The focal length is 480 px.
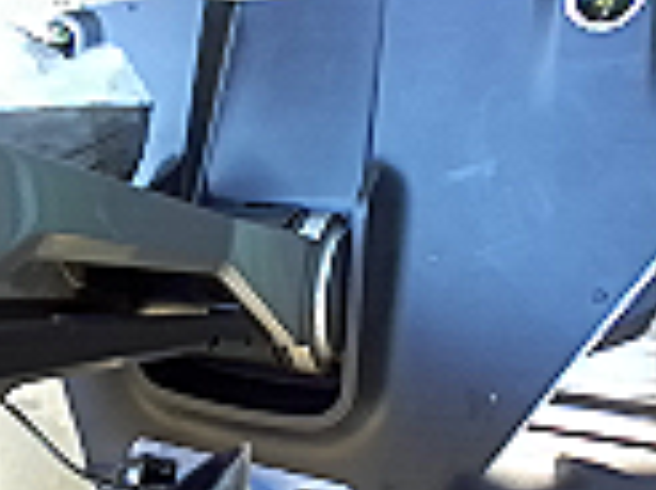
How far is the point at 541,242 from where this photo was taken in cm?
37.2

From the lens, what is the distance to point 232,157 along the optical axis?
1.605 ft

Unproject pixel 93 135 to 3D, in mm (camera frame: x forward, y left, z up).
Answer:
(301, 146, 68)

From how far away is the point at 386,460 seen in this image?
15.24 inches

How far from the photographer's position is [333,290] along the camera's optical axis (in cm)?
35.5

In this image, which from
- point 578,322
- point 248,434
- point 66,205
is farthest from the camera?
point 248,434

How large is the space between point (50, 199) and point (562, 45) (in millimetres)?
364

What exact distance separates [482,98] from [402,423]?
272mm

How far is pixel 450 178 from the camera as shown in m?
0.394

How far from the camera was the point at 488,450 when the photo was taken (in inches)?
14.45

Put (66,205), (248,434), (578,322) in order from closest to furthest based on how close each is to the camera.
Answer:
(66,205) < (578,322) < (248,434)

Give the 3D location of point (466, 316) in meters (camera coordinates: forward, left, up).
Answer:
(0.379, -0.110, -0.057)

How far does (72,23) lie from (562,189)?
1.714 feet

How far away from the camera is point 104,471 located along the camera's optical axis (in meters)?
0.493

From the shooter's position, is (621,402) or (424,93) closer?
(424,93)

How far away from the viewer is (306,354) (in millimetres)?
340

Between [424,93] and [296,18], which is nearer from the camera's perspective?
[424,93]

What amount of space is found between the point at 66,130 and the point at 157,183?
8.13 inches

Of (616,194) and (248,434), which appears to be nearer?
(616,194)

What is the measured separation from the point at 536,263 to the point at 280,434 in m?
0.256

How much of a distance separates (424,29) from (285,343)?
0.925ft

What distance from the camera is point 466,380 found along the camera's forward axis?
1.232 ft

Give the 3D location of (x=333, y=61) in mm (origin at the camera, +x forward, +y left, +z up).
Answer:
(459, -5, 176)
